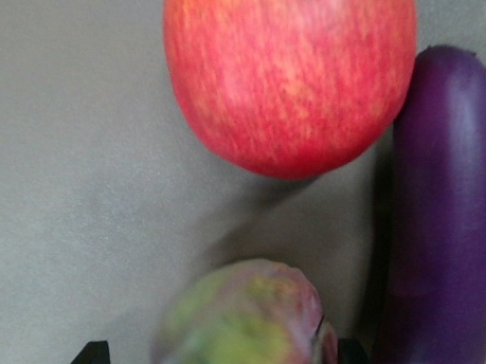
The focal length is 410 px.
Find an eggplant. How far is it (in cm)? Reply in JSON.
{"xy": [454, 175], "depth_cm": 12.4}
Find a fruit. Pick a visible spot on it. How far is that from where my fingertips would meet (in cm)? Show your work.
Where the fingertips would meet: at (224, 349), depth: about 16.4 cm
Fruit: at (289, 39), depth: about 9.0 cm
Ahead = object depth - fingertip depth = 9.0 - 16.4 = -7.4 cm
Right of the fingertips: about 1.9 cm
Down from the fingertips: about -9.5 cm
Straight-line distance = sqrt(ahead^2 + right^2 + down^2) = sqrt((-7.4)^2 + 1.9^2 + (-9.5)^2) = 12.2 cm
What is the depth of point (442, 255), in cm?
13.0
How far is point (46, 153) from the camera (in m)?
0.181
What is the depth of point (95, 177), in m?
0.181
